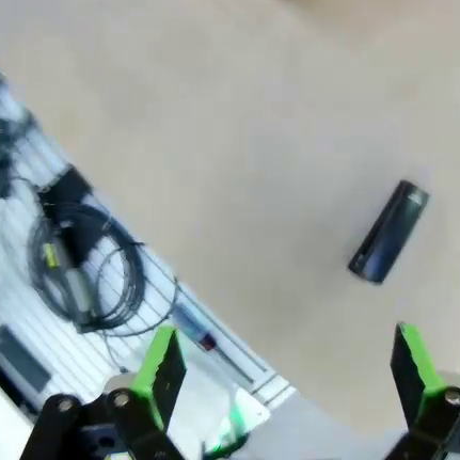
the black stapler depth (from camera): 39 centimeters.
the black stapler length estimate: 11 centimeters.
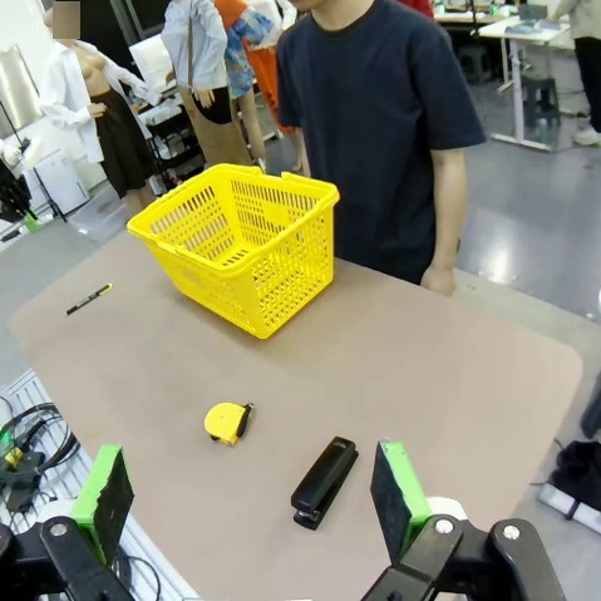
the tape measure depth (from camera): 64 centimeters.
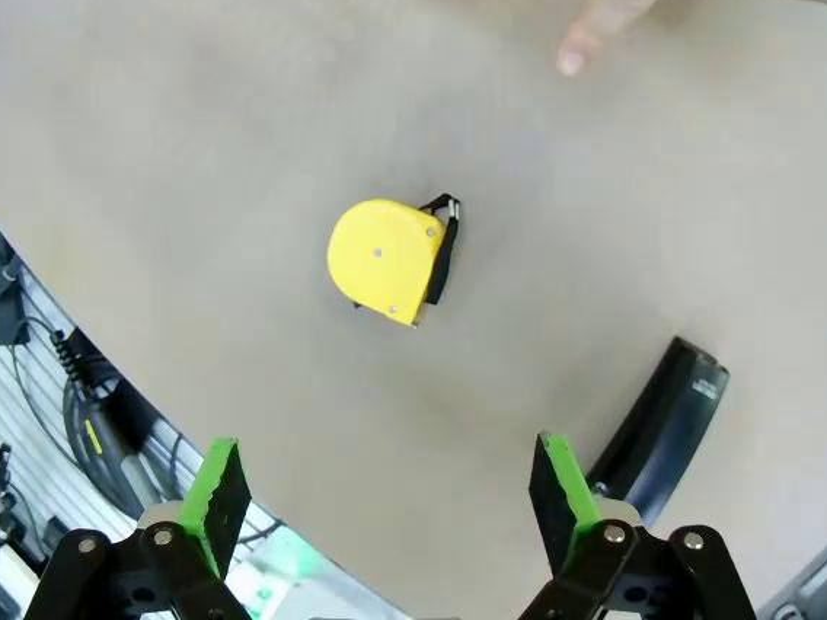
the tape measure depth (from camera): 27 centimeters.
